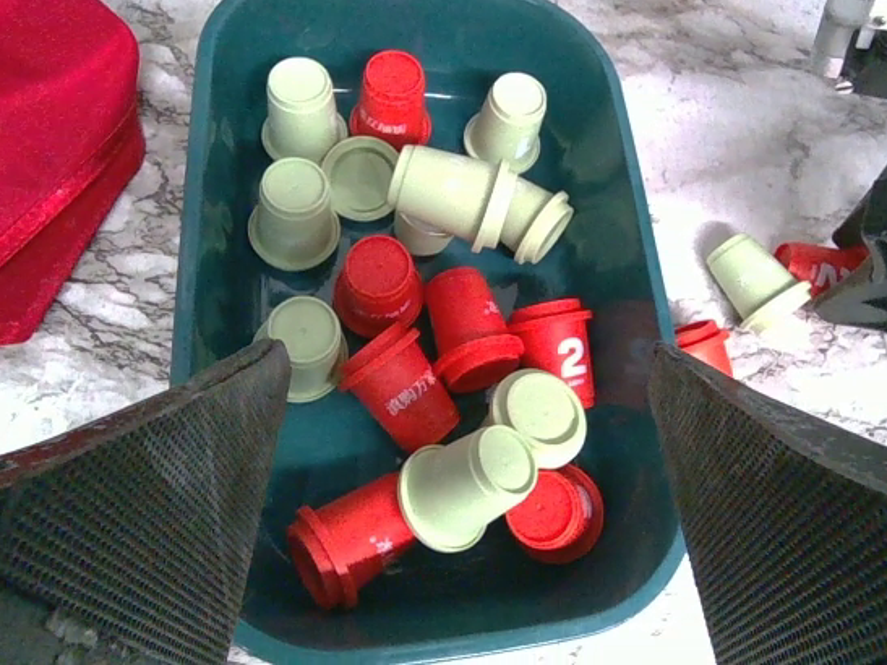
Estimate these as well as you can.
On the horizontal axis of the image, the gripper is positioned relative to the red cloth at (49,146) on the right.
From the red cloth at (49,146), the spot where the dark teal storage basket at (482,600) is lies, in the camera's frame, 17 cm right, 16 cm down and 3 cm back.
